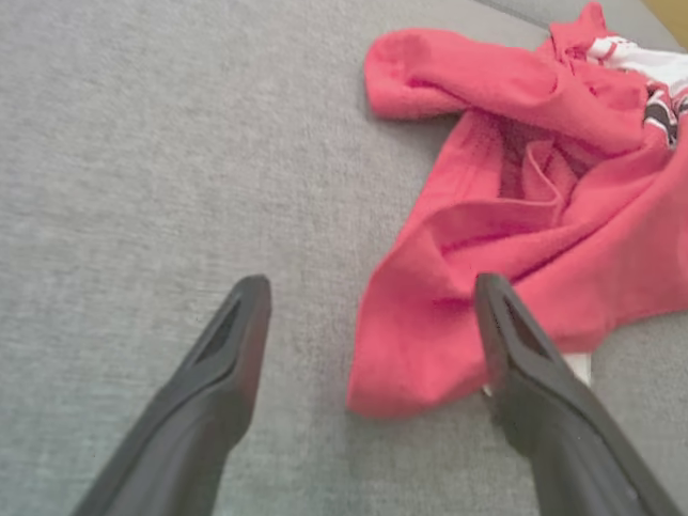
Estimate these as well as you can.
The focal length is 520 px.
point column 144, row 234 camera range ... 14 centimetres
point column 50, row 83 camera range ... 16 centimetres
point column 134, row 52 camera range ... 18 centimetres
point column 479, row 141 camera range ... 20 centimetres
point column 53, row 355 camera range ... 12 centimetres
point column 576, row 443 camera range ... 7 centimetres
